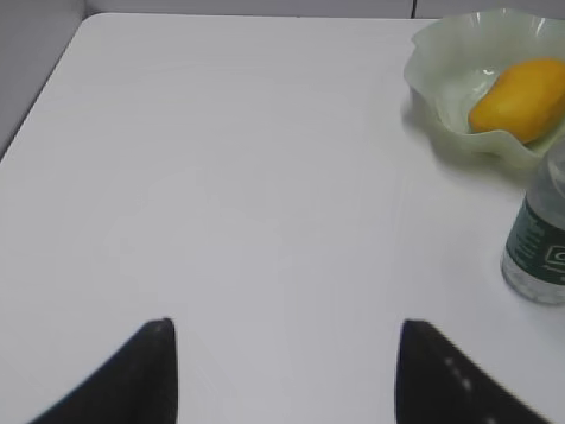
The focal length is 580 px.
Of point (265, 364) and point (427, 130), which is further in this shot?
point (427, 130)

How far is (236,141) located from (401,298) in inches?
8.44

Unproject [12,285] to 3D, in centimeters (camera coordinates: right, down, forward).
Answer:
(-19.6, 5.3, 42.4)

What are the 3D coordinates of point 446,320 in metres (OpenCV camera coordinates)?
(0.113, 0.074, 0.405)

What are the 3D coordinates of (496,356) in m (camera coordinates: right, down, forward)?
(0.139, 0.094, 0.386)

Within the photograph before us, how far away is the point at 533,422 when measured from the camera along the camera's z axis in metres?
0.082

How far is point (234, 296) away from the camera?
1.368ft

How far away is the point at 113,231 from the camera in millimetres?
460

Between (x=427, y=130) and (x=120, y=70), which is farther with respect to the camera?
(x=120, y=70)

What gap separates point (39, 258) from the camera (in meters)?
0.441

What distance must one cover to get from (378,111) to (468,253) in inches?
7.25

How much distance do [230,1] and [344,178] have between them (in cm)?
31.0

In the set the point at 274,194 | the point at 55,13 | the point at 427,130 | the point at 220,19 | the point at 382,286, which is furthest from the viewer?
the point at 220,19

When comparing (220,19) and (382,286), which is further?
(220,19)

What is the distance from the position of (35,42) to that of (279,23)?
0.885 feet

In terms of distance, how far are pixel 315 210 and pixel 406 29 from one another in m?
0.311

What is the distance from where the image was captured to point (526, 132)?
49.9 centimetres

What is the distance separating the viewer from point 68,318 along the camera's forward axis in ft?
1.325

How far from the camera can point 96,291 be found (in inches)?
16.52

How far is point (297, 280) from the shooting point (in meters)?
0.427

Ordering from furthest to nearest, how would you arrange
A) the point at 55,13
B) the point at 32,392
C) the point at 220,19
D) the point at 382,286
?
the point at 220,19, the point at 55,13, the point at 382,286, the point at 32,392

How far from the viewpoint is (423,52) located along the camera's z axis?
0.558 meters

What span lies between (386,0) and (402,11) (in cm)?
2.5
